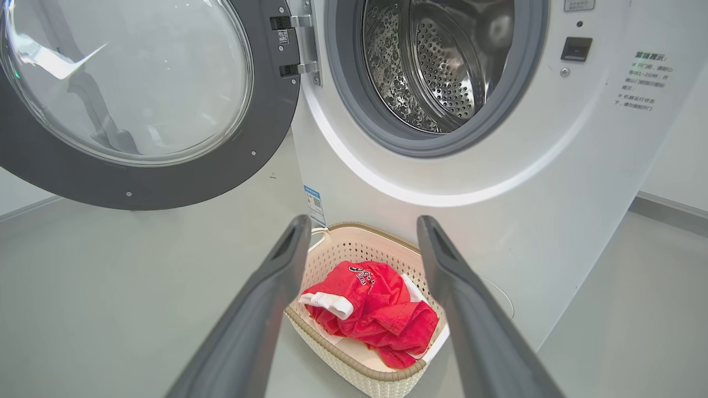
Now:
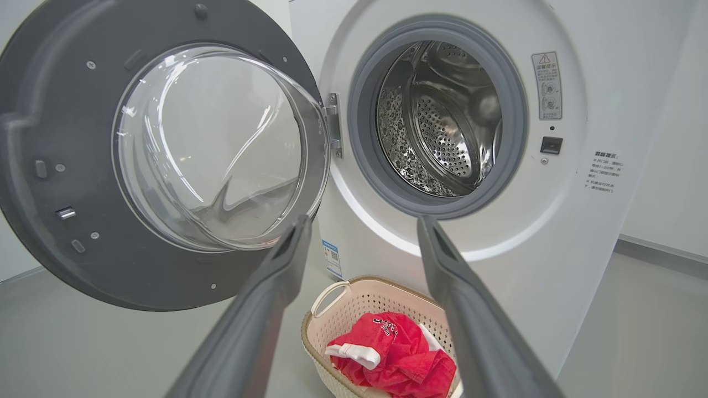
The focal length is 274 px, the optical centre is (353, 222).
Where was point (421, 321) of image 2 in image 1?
[405, 272]
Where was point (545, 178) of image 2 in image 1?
[563, 96]
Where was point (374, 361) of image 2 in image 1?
[345, 312]
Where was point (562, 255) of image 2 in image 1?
[572, 196]
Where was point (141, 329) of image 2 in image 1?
[116, 275]
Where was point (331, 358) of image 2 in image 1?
[305, 308]
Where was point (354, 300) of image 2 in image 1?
[334, 249]
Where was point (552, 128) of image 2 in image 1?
[579, 24]
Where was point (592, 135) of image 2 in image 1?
[633, 30]
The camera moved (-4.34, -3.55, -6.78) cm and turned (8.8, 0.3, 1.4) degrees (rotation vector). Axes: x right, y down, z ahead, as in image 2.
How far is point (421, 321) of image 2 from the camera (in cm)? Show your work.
Match in image 1: (405, 272)
Lens distortion: small
With the camera's turn undone = (405, 272) rotated by (-8.8, -0.3, -1.4) degrees = (407, 316)
Shift in x = 407 - 421 = -14 px
Pixels from centre = 407 - 353 = 54 px
Depth = (focal length * move right - pixels from centre * move ahead) / shift = (274 * (-4.34) - 54 * (-6.78)) / (-14) = (-1189.16 - (-366.12)) / (-14) = -823.04 / (-14) = 58.8 cm
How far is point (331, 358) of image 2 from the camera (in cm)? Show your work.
Match in image 1: (305, 308)
Lens distortion: small
With the camera's turn undone = (305, 308) rotated by (-8.8, -0.3, -1.4) degrees = (303, 358)
Shift in x = 303 - 331 = -28 px
Pixels from centre = 303 - 353 = -50 px
Depth = (focal length * move right - pixels from centre * move ahead) / shift = (274 * (-4.34) - (-50) * (-6.78)) / (-28) = (-1189.16 - 339) / (-28) = -1528.16 / (-28) = 54.6 cm
